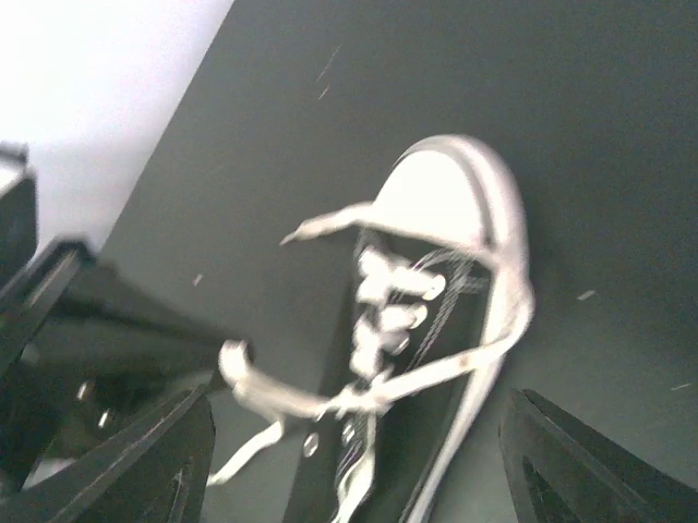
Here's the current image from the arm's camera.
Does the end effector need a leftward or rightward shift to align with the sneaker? Should be right.
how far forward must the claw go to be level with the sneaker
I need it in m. Estimated 0.099 m.
